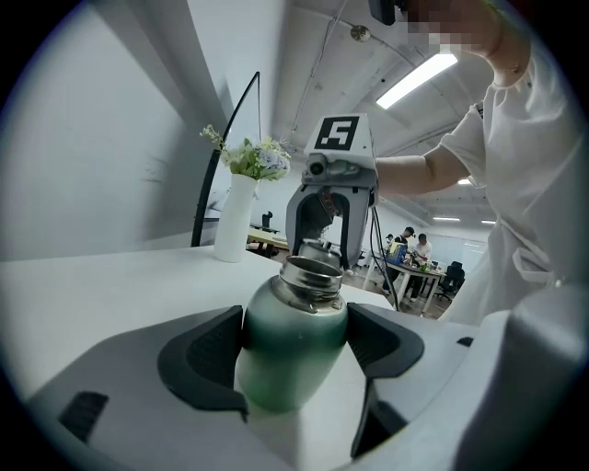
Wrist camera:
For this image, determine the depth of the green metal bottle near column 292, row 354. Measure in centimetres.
Looks like 6.9 centimetres.

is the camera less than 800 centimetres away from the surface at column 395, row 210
Yes

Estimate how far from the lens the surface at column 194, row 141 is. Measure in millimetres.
It's roughly 702 millimetres from the lens.

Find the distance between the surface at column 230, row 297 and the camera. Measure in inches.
Close to 8.5 inches.

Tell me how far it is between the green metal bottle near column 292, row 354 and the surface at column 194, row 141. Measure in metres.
Around 1.158 metres, point to point.

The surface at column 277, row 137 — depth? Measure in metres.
Approximately 3.836 metres.

